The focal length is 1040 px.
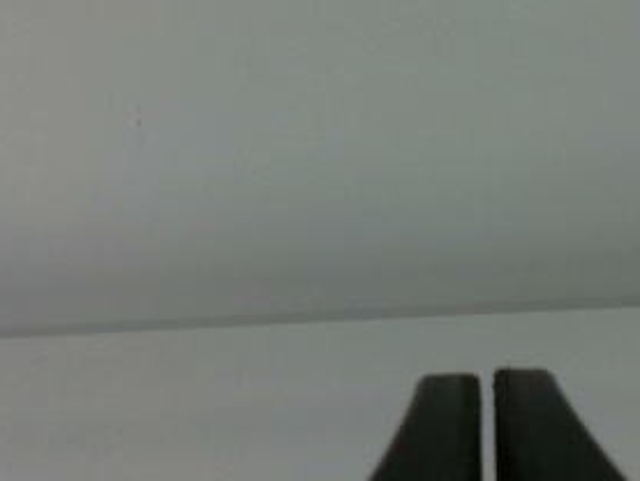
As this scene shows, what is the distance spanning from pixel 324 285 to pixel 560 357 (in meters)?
0.18

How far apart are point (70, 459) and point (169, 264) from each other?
0.19m

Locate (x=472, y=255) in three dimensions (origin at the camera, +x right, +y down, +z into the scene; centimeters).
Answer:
(9.7, 1.0, 65.9)

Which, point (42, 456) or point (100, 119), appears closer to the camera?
point (42, 456)

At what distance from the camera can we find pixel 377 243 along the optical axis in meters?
0.66

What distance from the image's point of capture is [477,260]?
66.0 centimetres

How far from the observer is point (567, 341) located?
559 mm

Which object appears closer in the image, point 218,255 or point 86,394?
point 86,394

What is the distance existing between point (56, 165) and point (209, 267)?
11.2cm

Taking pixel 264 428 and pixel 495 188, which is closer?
pixel 264 428

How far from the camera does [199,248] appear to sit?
2.225 ft

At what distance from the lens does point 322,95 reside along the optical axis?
2.066 feet

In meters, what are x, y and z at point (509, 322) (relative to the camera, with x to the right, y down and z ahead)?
(0.109, 0.047, 0.594)

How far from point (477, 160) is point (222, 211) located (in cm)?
16.3

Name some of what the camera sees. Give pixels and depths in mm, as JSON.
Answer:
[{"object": "pale wall", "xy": [456, 35], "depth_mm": 606}]

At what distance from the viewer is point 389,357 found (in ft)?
1.86

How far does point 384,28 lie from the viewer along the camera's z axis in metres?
0.61

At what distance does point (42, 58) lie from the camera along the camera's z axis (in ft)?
2.10
